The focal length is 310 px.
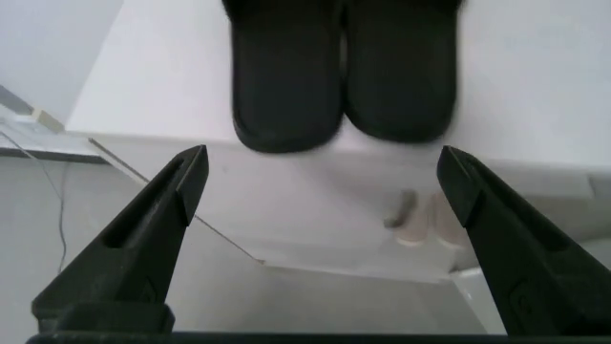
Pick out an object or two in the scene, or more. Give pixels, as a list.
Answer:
- black slippers (339,72)

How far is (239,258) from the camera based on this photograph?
0.968m

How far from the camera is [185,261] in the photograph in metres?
0.974

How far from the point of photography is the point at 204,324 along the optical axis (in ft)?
2.969

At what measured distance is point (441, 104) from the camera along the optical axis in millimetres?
227

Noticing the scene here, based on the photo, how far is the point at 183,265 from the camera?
3.180ft
